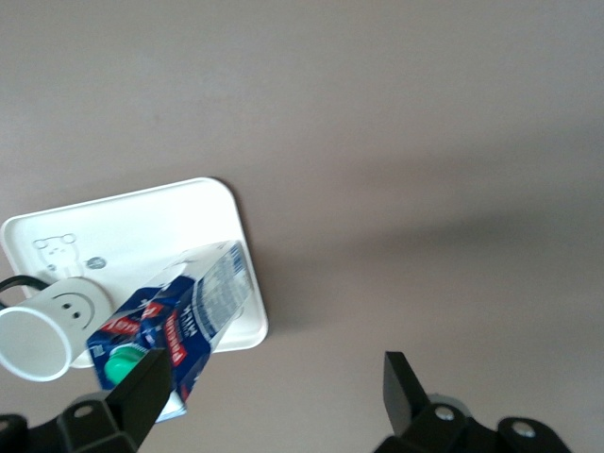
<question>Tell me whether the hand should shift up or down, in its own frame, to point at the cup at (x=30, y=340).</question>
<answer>down</answer>
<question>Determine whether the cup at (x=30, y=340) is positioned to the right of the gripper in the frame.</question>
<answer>no</answer>
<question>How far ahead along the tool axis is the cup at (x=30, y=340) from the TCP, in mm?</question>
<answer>262 mm</answer>
